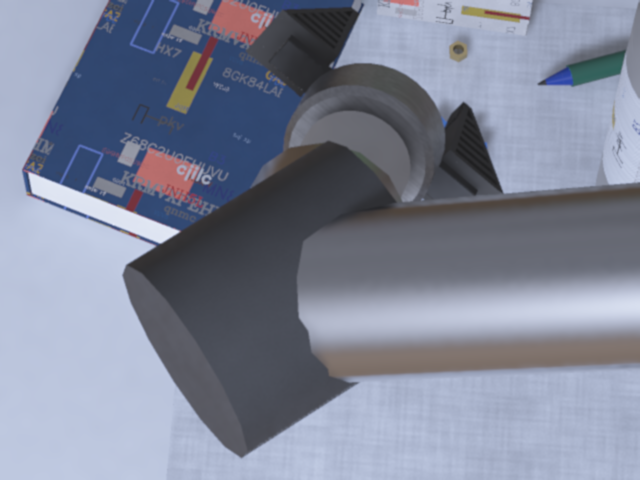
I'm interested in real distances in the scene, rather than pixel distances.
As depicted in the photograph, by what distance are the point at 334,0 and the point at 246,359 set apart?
525mm

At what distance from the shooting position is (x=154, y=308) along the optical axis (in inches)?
42.26

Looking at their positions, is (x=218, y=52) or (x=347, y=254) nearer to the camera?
(x=347, y=254)

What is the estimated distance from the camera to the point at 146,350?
149.0 centimetres

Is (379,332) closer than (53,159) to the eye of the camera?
Yes

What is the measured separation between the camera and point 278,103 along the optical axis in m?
1.512

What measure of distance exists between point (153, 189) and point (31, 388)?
4.79 inches

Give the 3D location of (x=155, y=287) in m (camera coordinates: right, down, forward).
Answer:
(-0.061, 0.018, 1.051)

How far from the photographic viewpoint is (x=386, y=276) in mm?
1028

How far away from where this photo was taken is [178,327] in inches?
41.45

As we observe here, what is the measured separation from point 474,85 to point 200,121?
157 mm

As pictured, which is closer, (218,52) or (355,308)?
(355,308)

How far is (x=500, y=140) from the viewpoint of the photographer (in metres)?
1.542

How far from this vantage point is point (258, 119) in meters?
1.508

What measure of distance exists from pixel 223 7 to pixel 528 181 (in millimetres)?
189

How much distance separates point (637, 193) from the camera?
0.990m

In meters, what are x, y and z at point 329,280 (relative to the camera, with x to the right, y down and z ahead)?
(0.003, 0.015, 1.042)
